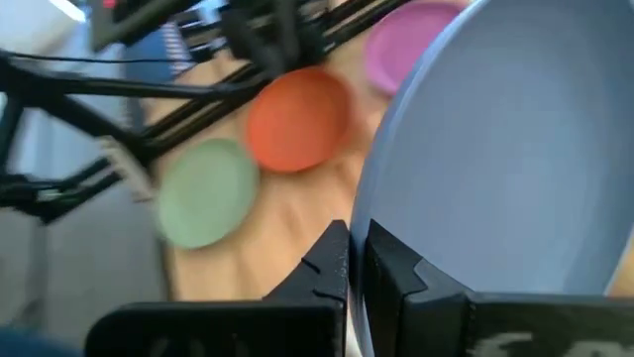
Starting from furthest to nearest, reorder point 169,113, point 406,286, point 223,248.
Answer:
point 169,113
point 223,248
point 406,286

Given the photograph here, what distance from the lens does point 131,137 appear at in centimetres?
60.5

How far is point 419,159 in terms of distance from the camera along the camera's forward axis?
0.396 ft

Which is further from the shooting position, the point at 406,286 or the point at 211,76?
the point at 211,76

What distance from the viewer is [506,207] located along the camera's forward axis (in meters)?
0.155

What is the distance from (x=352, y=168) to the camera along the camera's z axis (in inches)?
19.69

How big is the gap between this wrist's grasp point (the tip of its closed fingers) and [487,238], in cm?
8.2

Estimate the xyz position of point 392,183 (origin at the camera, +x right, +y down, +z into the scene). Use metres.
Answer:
(0.025, 0.002, 0.115)

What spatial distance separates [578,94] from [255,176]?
17.41 inches

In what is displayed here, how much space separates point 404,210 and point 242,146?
48.1cm

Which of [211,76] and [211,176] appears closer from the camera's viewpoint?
[211,176]

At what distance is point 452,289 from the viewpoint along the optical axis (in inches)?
2.44

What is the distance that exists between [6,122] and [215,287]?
0.488 metres

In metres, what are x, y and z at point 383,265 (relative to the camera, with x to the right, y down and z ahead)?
(0.014, 0.020, 0.073)

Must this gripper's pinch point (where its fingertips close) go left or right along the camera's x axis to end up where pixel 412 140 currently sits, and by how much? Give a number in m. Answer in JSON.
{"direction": "right", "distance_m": 0.022}

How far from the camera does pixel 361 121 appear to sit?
0.528 m

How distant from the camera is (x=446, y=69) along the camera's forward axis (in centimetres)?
11.3

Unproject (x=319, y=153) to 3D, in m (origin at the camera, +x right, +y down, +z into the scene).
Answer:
(-0.005, -0.041, 0.518)

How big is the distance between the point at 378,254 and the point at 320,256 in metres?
0.014

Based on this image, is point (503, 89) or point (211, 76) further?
point (211, 76)

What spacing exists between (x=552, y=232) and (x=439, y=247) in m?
0.085

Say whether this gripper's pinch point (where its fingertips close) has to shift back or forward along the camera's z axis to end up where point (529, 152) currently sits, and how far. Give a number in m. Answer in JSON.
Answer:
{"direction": "forward", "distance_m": 0.045}

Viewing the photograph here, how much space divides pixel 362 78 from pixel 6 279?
1.924 meters

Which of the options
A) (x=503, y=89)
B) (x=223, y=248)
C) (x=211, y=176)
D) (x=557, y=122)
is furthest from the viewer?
(x=211, y=176)

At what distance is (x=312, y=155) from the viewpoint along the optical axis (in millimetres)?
523

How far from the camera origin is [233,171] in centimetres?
56.2

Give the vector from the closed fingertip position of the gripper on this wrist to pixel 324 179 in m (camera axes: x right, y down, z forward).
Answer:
(-0.008, -0.017, 0.399)
